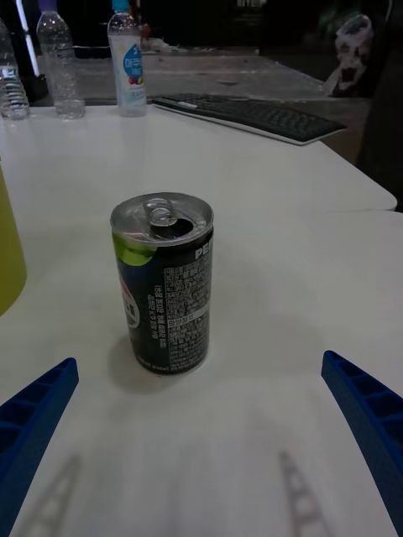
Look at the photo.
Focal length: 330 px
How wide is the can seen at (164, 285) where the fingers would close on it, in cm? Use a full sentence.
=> A gripper closing on the can seen at (164, 285) needs an opening of about 4.9 cm.
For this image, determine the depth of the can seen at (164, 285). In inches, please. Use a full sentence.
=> The depth of the can seen at (164, 285) is 6.5 in.
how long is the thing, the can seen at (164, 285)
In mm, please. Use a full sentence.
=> In real life, the can seen at (164, 285) is about 111 mm long.
